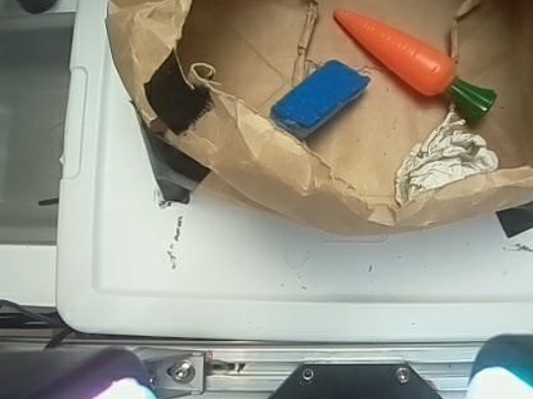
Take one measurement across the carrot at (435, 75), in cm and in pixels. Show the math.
True size ≈ 11.5 cm
Edge pixels: (348, 10), (484, 112)
Size in pixels = √((484 - 348)² + (112 - 10)²) = 170 px
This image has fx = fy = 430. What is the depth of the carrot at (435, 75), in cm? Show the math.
Depth = focal length × true size / size in pixels = 430 × 11.5 / 170 = 29.1 cm
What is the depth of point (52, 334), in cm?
29.8
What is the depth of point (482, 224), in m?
0.28
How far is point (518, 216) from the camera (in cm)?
27.8
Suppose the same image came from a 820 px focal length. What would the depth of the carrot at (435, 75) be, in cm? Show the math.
Depth = focal length × true size / size in pixels = 820 × 11.5 / 170 = 55.5 cm
